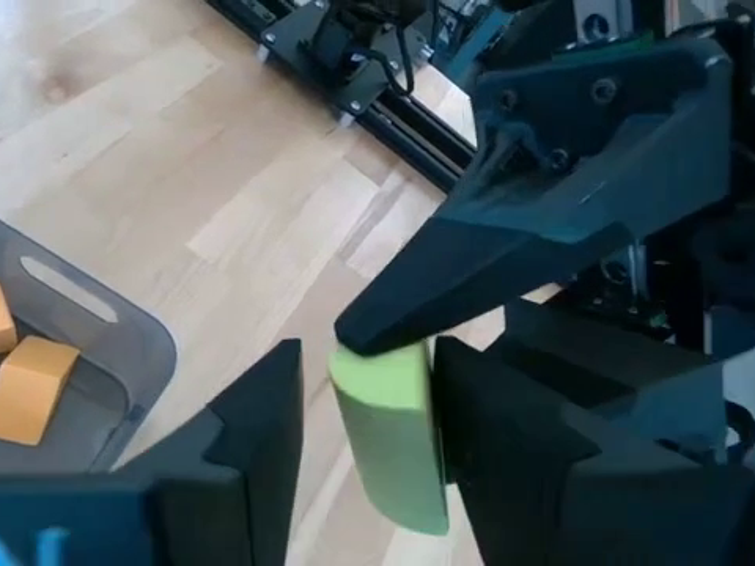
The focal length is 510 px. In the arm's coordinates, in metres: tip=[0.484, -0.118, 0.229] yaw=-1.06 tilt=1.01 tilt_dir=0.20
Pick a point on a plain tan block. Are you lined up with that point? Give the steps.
Plain tan block: pixel (36, 367)
Spot straight below the gripper: (373, 370)
Gap right in the picture ~ -0.081 m
Gap up in the picture ~ 0.067 m
Picture right, in the arm's axes = (cos(yaw), sin(yaw)) = (cos(-1.06), sin(-1.06)) = (0.489, -0.872)
Picture up, in the arm's axes = (-sin(yaw), cos(yaw)) = (0.872, 0.489)
Move = gap right * picture right + gap up * picture up = -0.081 * (0.489, -0.872) + 0.067 * (0.872, 0.489) = (0.019, 0.103) m
Goal = tip + move = (0.484, -0.118) + (0.019, 0.103) = (0.503, -0.015) m
Distance to move = sqrt(0.019**2 + 0.103**2) = 0.105 m
Lined up (within 0.02 m)? 0.105 >= 0.02, so no
